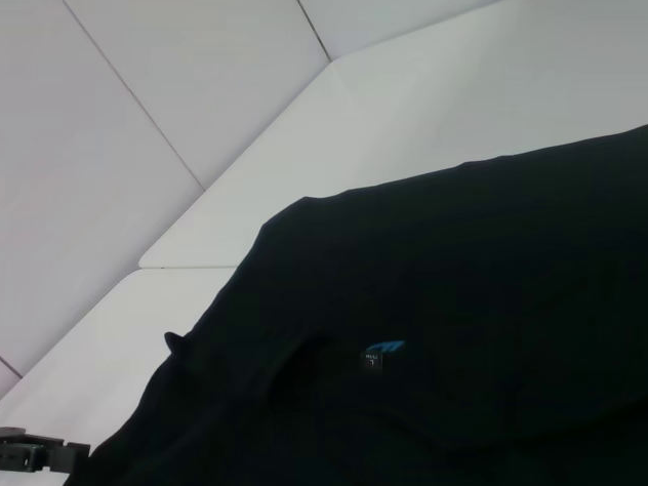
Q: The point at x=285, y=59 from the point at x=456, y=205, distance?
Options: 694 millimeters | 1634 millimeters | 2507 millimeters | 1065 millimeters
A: 694 millimeters
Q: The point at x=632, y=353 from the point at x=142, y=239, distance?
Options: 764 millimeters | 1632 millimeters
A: 764 millimeters
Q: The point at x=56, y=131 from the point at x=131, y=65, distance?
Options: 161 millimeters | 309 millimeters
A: 161 millimeters
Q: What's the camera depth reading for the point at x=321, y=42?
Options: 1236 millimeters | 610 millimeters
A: 1236 millimeters
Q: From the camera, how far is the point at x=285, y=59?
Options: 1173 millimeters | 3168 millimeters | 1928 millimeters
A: 1173 millimeters
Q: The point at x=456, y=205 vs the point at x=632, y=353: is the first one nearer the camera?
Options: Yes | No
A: No
